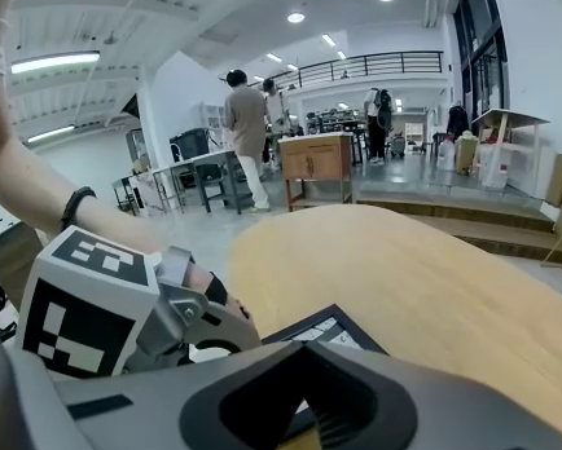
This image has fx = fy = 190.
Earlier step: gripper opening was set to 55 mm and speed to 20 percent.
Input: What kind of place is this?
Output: It is a large indoor workshop or lab-like room with white walls and a railed upper level.
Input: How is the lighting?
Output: Bright, from ceiling lights
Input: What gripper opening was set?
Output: The gripper opening was set to 55 mm.
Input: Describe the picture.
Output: A wide-angle view from a gripper shows a light wooden tabletop, an arm beside a device with black-and-white markers, and people standing among tables in a large room.
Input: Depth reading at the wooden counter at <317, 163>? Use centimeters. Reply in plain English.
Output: Roughly 168 cm from the viewpoint.
